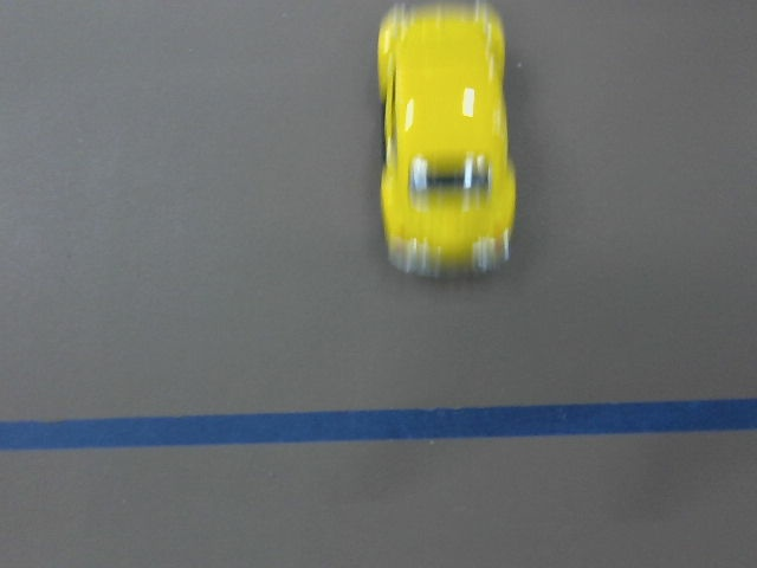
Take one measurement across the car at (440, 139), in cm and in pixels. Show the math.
Real size: about 4.2 cm
Endpoints: (384, 141), (506, 138)
Size in pixels = sqrt((506 - 384)^2 + (141 - 138)^2) = 122 px
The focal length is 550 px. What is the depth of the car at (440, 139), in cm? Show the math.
Distance = focal length * real size / size in pixels = 550 * 4.2 / 122 = 18.9 cm
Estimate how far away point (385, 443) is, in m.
0.19
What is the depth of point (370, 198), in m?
0.21
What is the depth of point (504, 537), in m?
0.18
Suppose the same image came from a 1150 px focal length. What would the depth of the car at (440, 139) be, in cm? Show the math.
Distance = focal length * real size / size in pixels = 1150 * 4.2 / 122 = 39.6 cm
